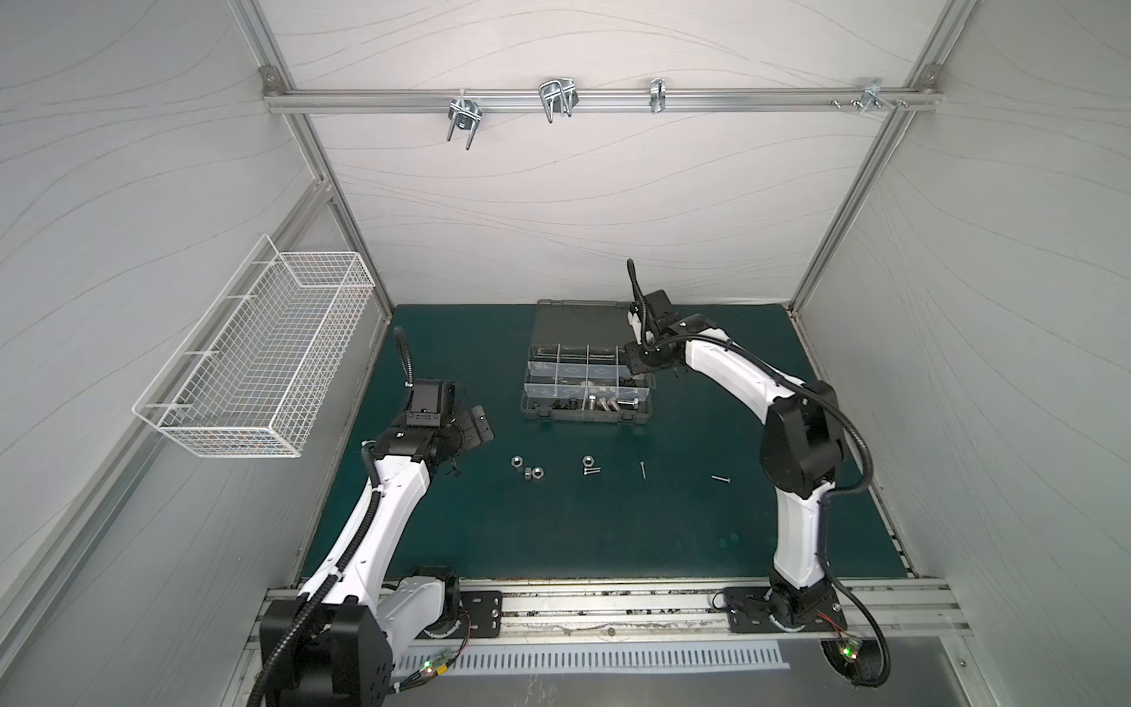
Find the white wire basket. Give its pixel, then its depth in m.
(298, 304), 0.805 m
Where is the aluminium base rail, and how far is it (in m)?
(686, 615), 0.760 m
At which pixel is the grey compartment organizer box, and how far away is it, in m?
(572, 372), 1.061 m
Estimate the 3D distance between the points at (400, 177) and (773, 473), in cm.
94.7
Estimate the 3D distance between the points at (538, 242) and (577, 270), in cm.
13.8
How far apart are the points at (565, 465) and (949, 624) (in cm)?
73.1
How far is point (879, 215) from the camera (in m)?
0.960
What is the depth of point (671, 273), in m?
1.202
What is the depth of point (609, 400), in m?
1.024
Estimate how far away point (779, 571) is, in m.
0.668
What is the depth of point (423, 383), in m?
0.640
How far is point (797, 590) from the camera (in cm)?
64.5
